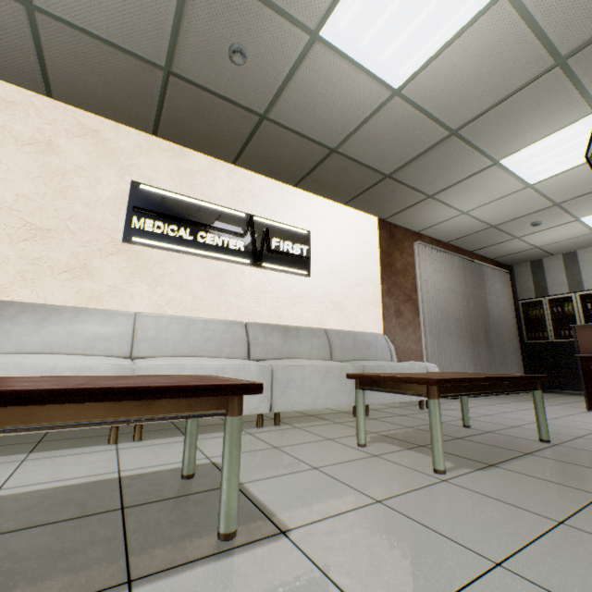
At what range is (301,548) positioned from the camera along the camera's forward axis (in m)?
1.00

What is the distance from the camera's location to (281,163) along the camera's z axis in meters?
4.08

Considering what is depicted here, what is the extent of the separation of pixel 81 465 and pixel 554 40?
4.73 meters

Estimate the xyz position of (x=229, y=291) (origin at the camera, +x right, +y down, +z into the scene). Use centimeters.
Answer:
(-85, -5, 380)

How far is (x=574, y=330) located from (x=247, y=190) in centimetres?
517

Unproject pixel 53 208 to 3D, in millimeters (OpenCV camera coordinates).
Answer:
(-2440, -878, 2975)

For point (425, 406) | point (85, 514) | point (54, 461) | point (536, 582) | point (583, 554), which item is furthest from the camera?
point (425, 406)

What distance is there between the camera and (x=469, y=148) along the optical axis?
3756 millimetres

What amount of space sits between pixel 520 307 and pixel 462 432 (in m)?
6.25

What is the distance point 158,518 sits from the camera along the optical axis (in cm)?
118

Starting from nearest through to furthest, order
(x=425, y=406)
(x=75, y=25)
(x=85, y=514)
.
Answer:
(x=85, y=514)
(x=75, y=25)
(x=425, y=406)

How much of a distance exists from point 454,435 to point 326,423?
118 centimetres

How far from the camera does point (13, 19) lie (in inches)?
94.3

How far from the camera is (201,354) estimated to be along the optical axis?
317 cm

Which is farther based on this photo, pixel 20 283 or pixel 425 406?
pixel 425 406

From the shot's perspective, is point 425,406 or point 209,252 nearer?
point 209,252

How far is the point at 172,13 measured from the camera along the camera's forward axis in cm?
234

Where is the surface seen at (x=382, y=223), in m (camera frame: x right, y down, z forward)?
(1.64, -1.38, 5.61)

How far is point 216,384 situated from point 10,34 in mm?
3607

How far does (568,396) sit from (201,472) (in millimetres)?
7684

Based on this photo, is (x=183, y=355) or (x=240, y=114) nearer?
(x=183, y=355)

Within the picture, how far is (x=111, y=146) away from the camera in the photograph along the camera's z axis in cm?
337

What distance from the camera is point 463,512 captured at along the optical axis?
1.26 meters
